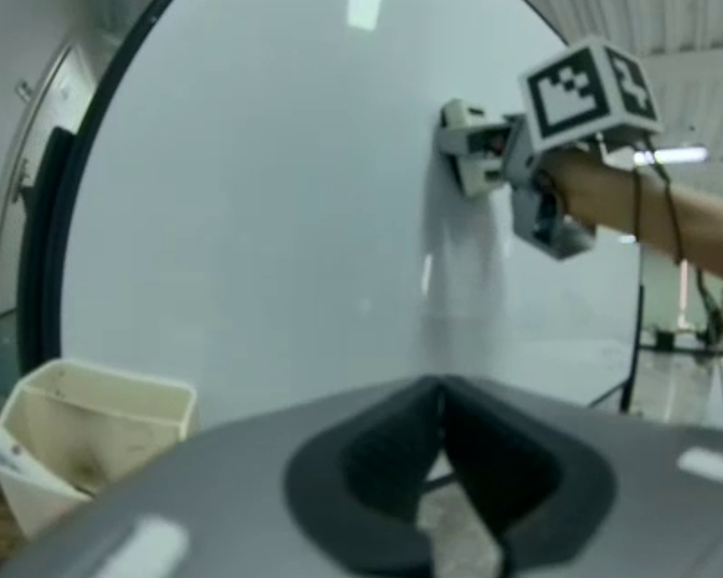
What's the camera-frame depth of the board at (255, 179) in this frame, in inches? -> 9 inches
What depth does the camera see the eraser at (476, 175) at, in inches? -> 10 inches
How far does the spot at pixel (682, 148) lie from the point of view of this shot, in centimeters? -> 113 centimeters
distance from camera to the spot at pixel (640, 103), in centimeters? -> 9 centimeters
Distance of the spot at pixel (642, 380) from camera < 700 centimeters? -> yes
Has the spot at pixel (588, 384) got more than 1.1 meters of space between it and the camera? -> no
